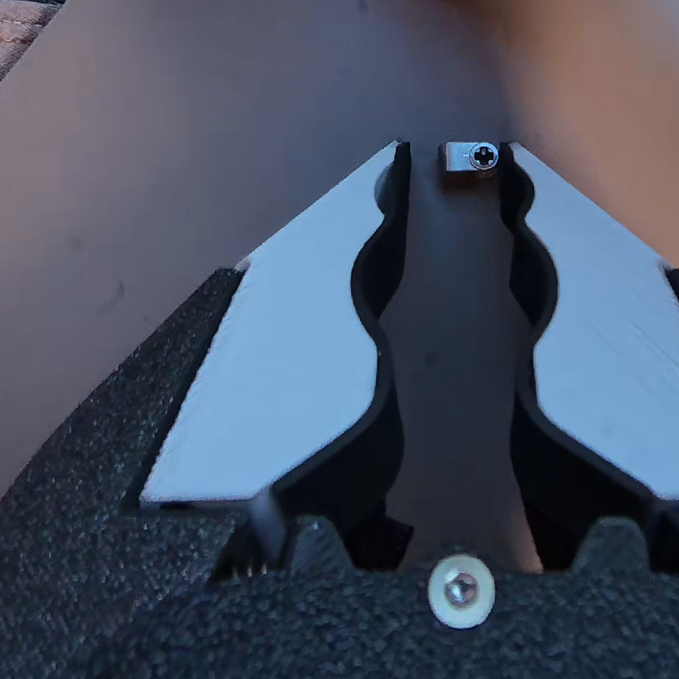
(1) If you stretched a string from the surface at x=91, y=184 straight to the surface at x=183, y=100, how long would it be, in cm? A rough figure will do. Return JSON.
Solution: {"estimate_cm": 3}
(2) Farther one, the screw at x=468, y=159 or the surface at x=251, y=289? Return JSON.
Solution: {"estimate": "screw at x=468, y=159"}
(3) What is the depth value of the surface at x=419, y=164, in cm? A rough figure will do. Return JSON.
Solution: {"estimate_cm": 15}
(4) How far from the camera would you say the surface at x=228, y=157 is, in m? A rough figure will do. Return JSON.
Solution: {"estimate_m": 0.16}
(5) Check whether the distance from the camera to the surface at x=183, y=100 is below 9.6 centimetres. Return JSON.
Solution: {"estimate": false}
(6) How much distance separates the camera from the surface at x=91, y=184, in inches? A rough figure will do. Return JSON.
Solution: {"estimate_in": 7}
